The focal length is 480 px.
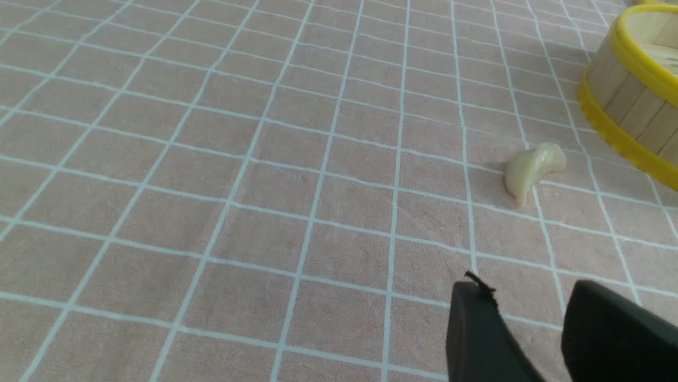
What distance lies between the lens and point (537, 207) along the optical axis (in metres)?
0.34

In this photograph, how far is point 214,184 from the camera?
300mm

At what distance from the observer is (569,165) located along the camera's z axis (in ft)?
1.25

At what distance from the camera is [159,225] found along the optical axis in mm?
270

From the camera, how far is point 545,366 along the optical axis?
9.77 inches

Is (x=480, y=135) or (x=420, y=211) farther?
(x=480, y=135)

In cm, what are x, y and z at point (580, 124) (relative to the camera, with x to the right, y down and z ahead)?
(21.1, -6.4, 42.5)

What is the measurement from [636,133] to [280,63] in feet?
0.96

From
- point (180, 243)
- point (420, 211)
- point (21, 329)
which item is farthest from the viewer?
point (420, 211)

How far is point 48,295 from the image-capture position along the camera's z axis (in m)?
0.23

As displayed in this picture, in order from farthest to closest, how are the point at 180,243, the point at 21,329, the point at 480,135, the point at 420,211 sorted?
the point at 480,135 > the point at 420,211 > the point at 180,243 > the point at 21,329

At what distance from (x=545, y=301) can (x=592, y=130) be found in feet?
0.68

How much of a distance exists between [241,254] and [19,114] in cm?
17.7

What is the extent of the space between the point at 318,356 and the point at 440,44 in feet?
1.21

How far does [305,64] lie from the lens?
0.42 meters

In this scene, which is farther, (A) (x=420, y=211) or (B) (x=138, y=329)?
(A) (x=420, y=211)

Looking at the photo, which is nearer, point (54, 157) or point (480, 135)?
point (54, 157)

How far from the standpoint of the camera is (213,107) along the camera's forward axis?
35.4cm

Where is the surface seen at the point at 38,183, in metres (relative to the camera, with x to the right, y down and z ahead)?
(-0.171, -0.008, 0.271)

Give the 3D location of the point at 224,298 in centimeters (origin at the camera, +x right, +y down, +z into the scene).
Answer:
(-6.0, 5.2, 24.5)

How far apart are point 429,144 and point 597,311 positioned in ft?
0.90

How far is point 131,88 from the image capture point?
0.35 meters

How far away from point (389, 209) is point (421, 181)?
0.133 feet
